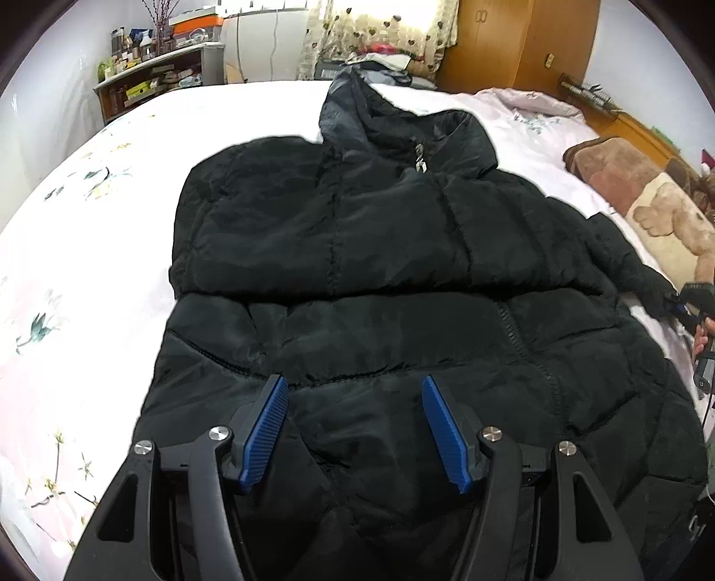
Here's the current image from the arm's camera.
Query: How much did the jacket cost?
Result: I can't tell the jacket's price from the photo.
Query: what depth is the black puffer jacket seen at (357,250) at
No need to be exact. Don't use digits.
Result: Sixteen centimetres
Query: how far between the point at (564,361) and the black puffer jacket seen at (357,250)
No need to be exact. Don't use digits.
Result: Sixteen centimetres
Query: The point at (354,96): how much farther than the point at (378,441)? No need to be exact. Don't use digits.
Result: Twenty-one centimetres
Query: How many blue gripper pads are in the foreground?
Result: Two
Query: Camera distance of the point at (564,361)? No need to be exact. Don't use digits.
Result: Fifteen centimetres
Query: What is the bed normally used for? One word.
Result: Sleeping
